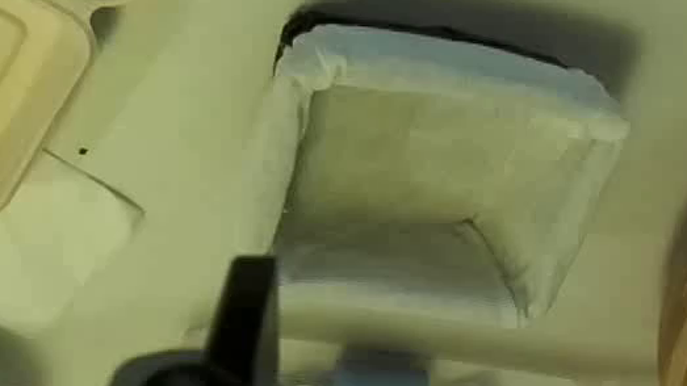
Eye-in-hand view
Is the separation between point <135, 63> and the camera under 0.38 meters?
No

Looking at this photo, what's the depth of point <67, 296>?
0.602 meters

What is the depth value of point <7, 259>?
0.583 meters

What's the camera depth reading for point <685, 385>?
0.539 meters

